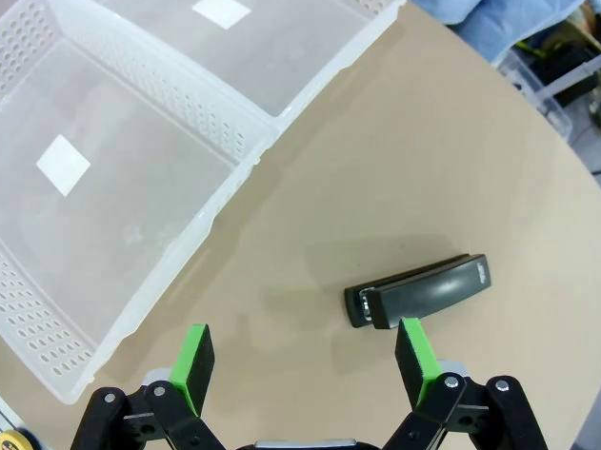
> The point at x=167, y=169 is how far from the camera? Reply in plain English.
About 10.2 inches from the camera.
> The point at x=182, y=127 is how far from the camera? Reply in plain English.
About 10.4 inches from the camera.
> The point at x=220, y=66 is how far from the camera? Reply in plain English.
About 11.0 inches from the camera.
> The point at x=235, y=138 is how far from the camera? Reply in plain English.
About 9.2 inches from the camera.
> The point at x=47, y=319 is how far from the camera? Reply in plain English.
About 8.1 inches from the camera.
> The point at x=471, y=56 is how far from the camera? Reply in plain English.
About 12.9 inches from the camera.
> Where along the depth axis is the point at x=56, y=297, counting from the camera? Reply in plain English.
I'd say 9.0 inches.
